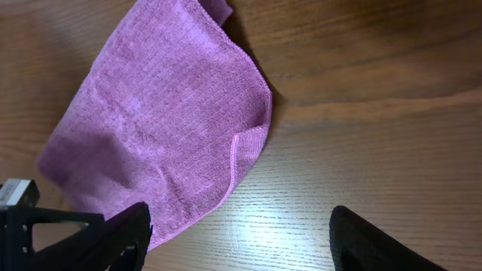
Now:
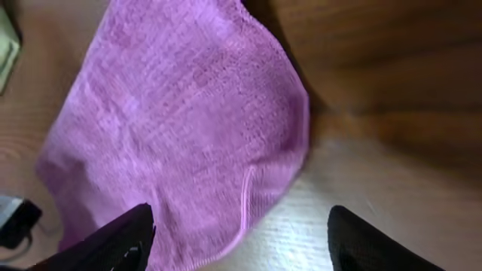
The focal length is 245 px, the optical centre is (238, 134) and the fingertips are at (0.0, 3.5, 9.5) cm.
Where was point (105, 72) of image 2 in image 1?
[111, 79]
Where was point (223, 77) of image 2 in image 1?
[211, 82]
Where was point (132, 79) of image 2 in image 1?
[135, 84]
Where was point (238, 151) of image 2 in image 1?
[226, 133]
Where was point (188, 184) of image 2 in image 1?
[188, 161]
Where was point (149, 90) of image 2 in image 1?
[151, 93]
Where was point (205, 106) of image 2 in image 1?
[198, 103]
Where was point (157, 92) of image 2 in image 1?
[158, 94]
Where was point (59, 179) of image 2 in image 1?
[66, 172]
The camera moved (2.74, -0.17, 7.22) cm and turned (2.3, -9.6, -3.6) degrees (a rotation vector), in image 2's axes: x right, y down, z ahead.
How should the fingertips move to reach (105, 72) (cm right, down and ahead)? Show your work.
Match in image 1: (111, 79)
Lens distortion: small
Without the rotation = (111, 79) rotated by (-2.3, 9.6, 3.6) degrees = (163, 87)
Parallax in x = 163 - 105 = 58 px
Pixels from centre = 163 - 238 = -75 px
Depth = (focal length · move right - pixels from centre · move ahead) / parallax = (245 · 2.74 - (-75) · 7.22) / 58 = (671.3 - (-541.5)) / 58 = 1212.8 / 58 = 20.9 cm
Right of the camera ≈ -11.5 cm
Down from the camera ≈ -5.3 cm
Offset = (right, down, depth) - fingertips = (-11.5, -5.3, 20.9) - (0.0, 3.5, 9.5) = (-11.5, -8.8, 11.4) cm
Would the fingertips close on that exact spot? no
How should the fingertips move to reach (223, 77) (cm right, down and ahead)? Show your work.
Match in image 1: (211, 82)
Lens distortion: small
Without the rotation = (211, 82) rotated by (-2.3, 9.6, 3.6) degrees = (255, 92)
Parallax in x = 255 - 223 = 32 px
Pixels from centre = 255 - 238 = 17 px
Depth = (focal length · move right - pixels from centre · move ahead) / parallax = (245 · 2.74 - 17 · 7.22) / 32 = (671.3 - 122.74) / 32 = 548.56 / 32 = 17.1 cm
Right of the camera = (x - centre x) · depth / focal length = (223 - 238) · 17.1 / 245 = -1.0 cm
Down from the camera = (y - centre y) · depth / focal length = (77 - 134) · 17.1 / 245 = -4.0 cm
Offset = (right, down, depth) - fingertips = (-1.0, -4.0, 17.1) - (0.0, 3.5, 9.5) = (-1.0, -7.5, 7.6) cm
Would the fingertips close on that exact spot? no
